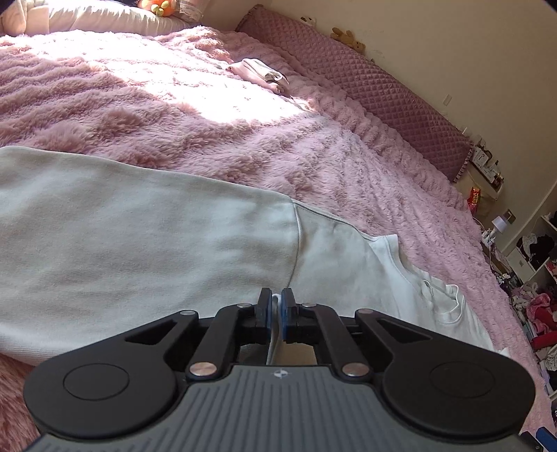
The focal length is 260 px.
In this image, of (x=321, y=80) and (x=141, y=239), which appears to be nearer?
(x=141, y=239)

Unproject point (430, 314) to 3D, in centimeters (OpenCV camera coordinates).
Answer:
(20.6, 11.1, 30.1)

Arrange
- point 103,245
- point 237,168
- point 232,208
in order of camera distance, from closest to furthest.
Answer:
point 103,245
point 232,208
point 237,168

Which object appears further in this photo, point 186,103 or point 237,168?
point 186,103

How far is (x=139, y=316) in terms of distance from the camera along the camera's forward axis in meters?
0.12

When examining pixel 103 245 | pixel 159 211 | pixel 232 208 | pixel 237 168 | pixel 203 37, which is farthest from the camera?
pixel 203 37

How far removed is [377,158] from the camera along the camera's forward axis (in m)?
1.16

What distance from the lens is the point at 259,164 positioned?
0.36 meters

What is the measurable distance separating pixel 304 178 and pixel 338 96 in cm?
140.6

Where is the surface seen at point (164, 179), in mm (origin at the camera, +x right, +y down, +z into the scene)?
(-106, -50, 222)

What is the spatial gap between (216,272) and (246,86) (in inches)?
31.92

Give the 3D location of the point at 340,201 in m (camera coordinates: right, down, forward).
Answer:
(0.101, -0.052, 0.419)

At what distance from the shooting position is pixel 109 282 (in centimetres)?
12.9

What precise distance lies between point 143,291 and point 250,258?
0.09 m

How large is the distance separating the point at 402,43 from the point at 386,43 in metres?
0.13

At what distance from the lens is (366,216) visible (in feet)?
1.42

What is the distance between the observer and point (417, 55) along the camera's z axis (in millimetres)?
1500

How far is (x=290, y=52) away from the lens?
1.53m

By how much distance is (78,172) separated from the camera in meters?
0.17

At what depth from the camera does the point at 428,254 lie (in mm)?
470

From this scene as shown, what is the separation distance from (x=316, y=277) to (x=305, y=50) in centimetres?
186.9

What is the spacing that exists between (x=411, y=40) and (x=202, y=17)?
61.90 inches
